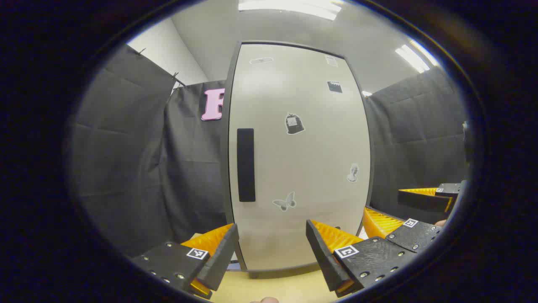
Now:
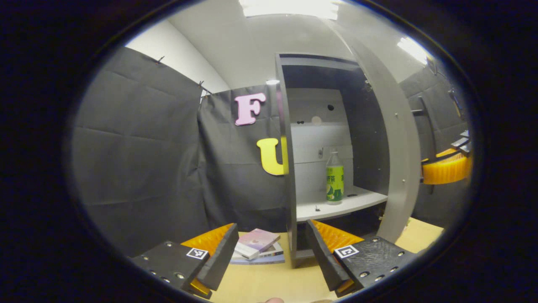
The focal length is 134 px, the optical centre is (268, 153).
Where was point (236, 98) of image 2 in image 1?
[206, 92]
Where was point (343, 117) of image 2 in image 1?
hidden
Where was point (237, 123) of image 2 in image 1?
[203, 117]
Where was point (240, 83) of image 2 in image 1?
[219, 76]
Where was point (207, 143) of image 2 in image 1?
[170, 137]
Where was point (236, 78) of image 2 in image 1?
[215, 71]
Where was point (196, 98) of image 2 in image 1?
[167, 90]
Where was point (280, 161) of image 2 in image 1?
hidden
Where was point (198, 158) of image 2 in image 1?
[160, 153]
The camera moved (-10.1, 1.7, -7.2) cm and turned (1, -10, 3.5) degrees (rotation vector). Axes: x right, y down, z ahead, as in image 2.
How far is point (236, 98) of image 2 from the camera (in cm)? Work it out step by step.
In image 1: (206, 92)
Lens distortion: too large to triangulate
Estimated depth ≈ 116.7 cm
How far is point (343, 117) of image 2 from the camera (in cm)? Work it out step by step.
In image 1: hidden, so can't triangulate
Estimated depth ≈ 66.1 cm
